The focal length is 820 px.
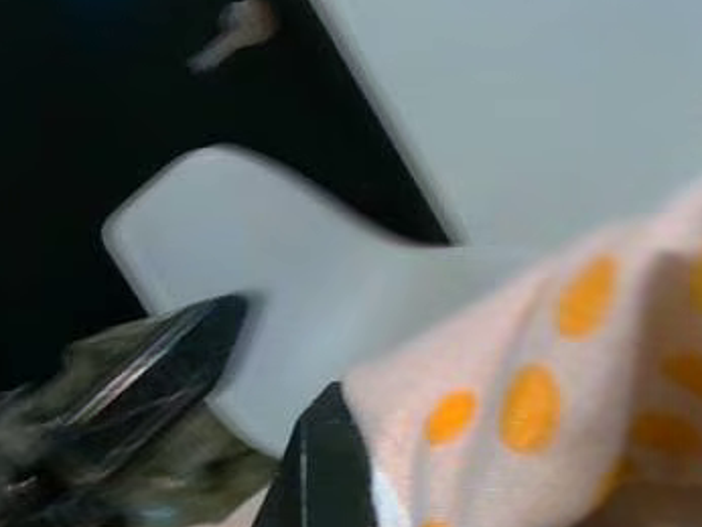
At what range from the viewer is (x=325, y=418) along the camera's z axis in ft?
0.295

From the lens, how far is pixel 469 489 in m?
0.074

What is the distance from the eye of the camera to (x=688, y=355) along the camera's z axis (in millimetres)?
72

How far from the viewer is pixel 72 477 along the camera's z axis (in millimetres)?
177

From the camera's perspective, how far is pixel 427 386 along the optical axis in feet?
0.288

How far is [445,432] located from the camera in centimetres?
8.1

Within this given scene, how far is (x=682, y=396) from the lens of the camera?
2.99 inches
